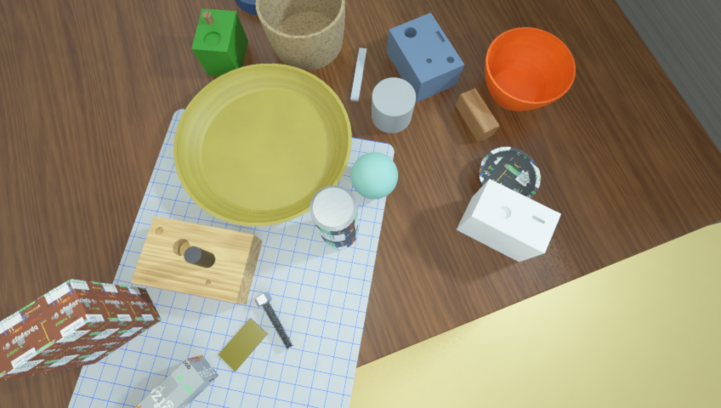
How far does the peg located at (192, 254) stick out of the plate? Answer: 4.6 cm
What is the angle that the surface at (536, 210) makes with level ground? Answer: 0 degrees
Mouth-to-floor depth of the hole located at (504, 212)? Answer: 0.5 cm
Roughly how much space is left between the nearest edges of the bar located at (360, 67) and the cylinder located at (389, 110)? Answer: 2.6 cm
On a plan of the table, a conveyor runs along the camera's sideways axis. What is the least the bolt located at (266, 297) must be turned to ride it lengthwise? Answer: 57 degrees
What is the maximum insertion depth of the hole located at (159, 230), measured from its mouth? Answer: 0.5 cm
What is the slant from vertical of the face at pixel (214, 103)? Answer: 48 degrees
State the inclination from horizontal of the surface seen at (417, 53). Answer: 0 degrees
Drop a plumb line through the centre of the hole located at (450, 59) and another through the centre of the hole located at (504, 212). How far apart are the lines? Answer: 24.6 cm
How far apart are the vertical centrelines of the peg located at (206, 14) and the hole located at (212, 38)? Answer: 3.1 cm
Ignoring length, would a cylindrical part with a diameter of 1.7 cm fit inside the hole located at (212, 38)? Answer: Yes
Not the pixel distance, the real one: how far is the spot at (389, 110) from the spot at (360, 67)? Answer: 12.4 cm
